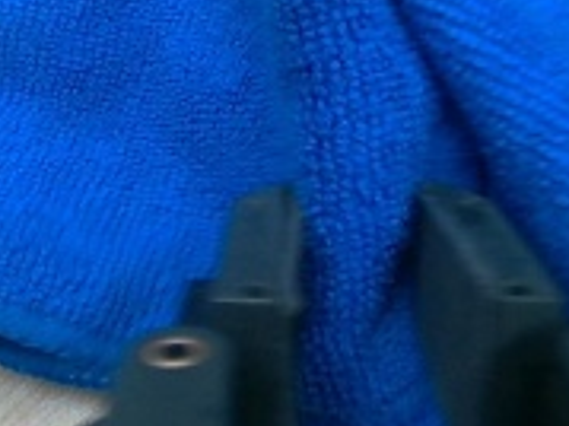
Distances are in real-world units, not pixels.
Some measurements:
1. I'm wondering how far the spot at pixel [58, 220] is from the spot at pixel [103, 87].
Roughly 32 mm
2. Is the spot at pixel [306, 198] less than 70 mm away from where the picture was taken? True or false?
False
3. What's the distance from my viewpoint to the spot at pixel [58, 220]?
Roughly 108 mm
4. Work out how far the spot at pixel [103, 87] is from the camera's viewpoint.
Roughly 129 mm
